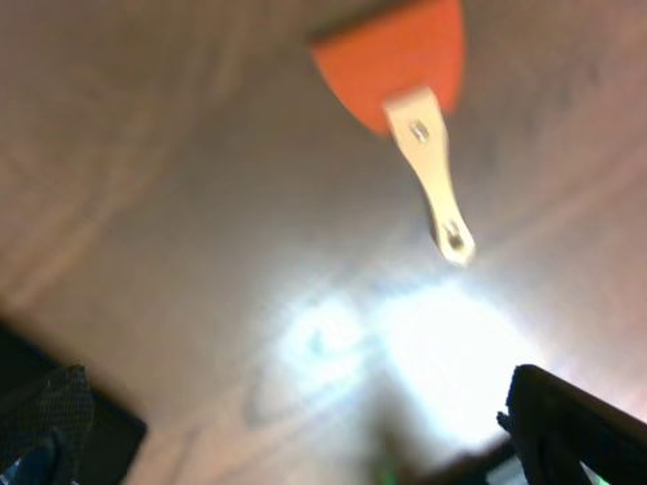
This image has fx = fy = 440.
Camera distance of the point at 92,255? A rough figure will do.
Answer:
35 cm
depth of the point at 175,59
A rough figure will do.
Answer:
30 cm
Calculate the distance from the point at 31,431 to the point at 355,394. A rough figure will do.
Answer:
35 cm
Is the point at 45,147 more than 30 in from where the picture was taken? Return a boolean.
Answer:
False
